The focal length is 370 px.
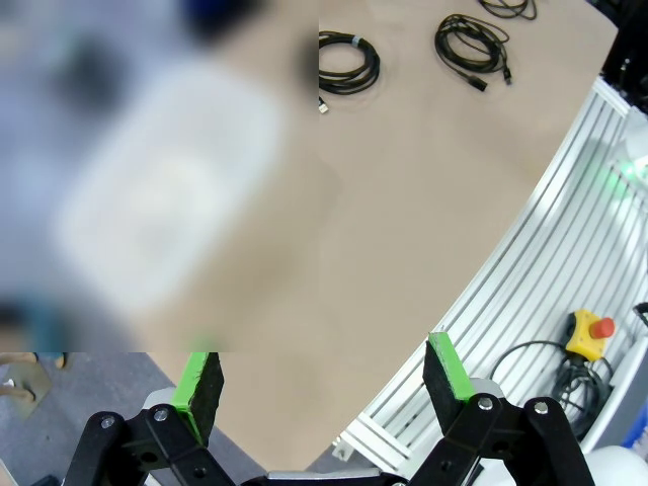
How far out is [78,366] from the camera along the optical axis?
1.390 meters

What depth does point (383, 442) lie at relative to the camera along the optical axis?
591 mm

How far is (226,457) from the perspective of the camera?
1283mm

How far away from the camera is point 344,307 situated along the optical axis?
0.495 meters

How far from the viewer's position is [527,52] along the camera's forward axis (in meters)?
0.558

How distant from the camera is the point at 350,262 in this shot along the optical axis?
506 millimetres

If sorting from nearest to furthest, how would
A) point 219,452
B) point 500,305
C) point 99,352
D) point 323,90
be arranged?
point 323,90
point 500,305
point 219,452
point 99,352

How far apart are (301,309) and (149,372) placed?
1.194 m

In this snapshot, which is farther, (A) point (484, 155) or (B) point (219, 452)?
(B) point (219, 452)

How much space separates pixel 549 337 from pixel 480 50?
55.8cm

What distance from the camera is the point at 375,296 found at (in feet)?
1.622

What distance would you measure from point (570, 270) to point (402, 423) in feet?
1.466

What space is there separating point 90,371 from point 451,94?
1.726m

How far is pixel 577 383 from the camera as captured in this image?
0.565 meters

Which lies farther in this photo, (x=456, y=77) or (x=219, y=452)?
(x=219, y=452)

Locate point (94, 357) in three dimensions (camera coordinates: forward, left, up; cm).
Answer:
(139.3, 103.1, -49.3)

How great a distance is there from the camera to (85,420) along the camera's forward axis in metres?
1.334

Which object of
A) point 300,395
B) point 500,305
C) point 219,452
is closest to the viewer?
point 300,395

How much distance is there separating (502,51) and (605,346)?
628 millimetres

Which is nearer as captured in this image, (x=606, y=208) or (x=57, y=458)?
(x=606, y=208)

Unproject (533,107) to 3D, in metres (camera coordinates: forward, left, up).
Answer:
(0.534, -0.369, 0.247)

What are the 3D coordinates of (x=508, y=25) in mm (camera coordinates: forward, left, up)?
(573, -376, 449)

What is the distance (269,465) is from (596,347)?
59.4 centimetres
